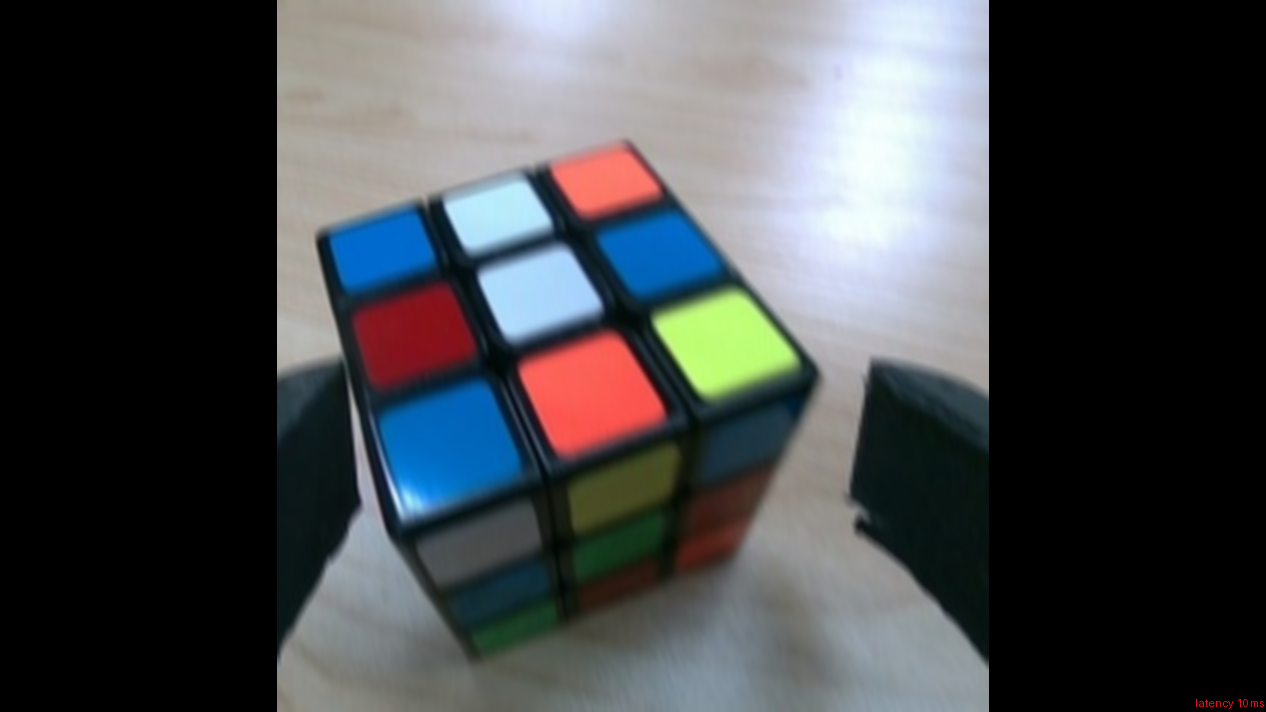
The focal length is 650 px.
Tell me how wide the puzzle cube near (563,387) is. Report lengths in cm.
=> 4.9 cm
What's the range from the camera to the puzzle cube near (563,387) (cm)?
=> 7.2 cm
